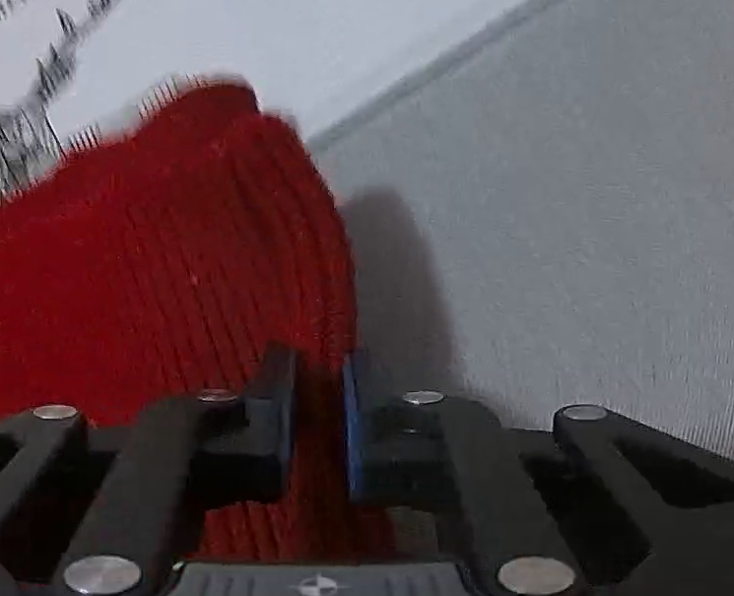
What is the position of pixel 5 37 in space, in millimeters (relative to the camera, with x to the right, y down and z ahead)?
(-220, -153, 389)

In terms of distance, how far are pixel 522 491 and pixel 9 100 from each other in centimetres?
37.2

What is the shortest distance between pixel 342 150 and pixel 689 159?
0.120 metres

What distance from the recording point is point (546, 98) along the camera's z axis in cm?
23.6

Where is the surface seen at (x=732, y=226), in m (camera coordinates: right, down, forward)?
(0.106, -0.018, 0.196)

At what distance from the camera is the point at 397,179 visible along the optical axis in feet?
0.806

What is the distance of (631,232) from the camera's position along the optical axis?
0.207 meters

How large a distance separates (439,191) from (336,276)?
89 millimetres

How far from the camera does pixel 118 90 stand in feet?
1.060

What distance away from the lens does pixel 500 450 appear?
0.087 metres

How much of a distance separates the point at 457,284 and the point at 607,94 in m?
0.081

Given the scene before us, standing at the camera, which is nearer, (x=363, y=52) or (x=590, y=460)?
(x=590, y=460)

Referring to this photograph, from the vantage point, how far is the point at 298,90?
28.0cm

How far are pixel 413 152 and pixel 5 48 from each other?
0.284 m

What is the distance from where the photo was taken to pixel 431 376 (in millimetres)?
215

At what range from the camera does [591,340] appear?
0.201 m

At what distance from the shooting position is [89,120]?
322mm

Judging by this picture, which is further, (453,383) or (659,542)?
(453,383)

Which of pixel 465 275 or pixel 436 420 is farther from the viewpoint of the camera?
pixel 465 275

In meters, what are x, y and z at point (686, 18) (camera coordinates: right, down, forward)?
(0.113, -0.093, 0.226)

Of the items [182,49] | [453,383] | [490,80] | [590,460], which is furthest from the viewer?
[182,49]

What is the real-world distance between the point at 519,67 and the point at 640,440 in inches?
7.34

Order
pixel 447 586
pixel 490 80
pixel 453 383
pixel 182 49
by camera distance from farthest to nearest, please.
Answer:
pixel 182 49
pixel 490 80
pixel 453 383
pixel 447 586
